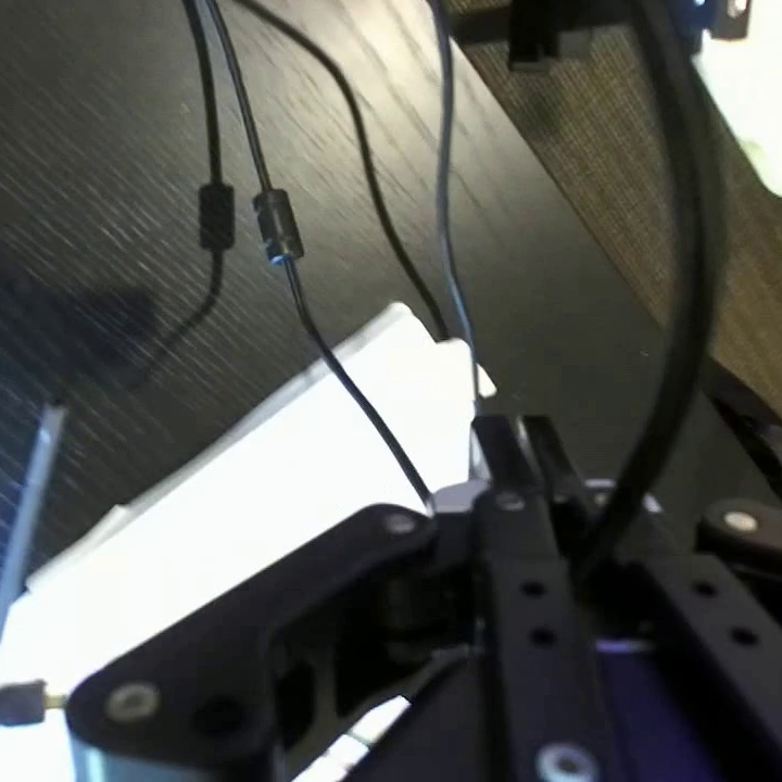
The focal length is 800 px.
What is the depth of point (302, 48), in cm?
31.1
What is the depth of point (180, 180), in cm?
31.6
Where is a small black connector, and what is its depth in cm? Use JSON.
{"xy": [270, 202], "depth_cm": 32.8}
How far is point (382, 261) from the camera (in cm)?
35.3
